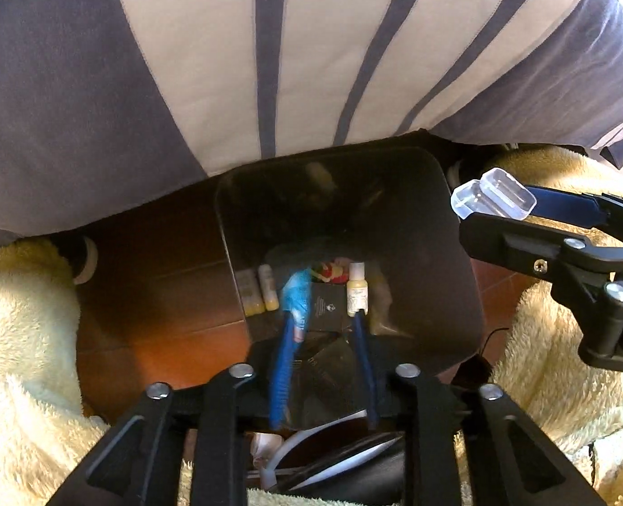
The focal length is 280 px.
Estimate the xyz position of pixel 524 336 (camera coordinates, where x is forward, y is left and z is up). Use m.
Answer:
(0.207, -0.211, -0.085)

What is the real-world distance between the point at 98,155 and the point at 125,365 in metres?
0.371

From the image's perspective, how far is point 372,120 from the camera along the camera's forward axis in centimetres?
17.2

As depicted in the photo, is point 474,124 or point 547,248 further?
point 474,124

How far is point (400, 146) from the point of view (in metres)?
0.226

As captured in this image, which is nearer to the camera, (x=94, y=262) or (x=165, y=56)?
(x=165, y=56)

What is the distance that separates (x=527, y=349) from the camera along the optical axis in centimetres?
19.7

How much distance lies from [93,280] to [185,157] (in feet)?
1.158

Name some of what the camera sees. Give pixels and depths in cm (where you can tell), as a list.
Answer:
- black bin (456, 274): 23.0 cm
- blue snack wrapper (297, 294)

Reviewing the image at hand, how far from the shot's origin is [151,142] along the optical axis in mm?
121

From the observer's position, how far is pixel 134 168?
5.34 inches

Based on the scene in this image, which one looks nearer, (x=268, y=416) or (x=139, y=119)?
(x=268, y=416)

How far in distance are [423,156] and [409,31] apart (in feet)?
0.494

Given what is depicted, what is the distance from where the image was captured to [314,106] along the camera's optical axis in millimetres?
141

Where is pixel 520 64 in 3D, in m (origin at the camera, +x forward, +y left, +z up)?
(0.104, -0.128, 0.118)

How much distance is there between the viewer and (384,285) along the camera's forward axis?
376 mm

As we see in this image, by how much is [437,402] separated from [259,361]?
0.193 ft

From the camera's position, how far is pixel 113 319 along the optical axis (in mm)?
345
